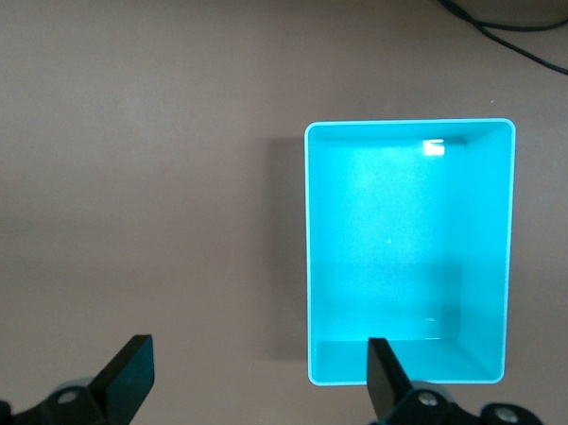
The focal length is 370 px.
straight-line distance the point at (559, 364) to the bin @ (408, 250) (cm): 29
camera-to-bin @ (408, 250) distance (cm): 53
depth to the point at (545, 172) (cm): 51
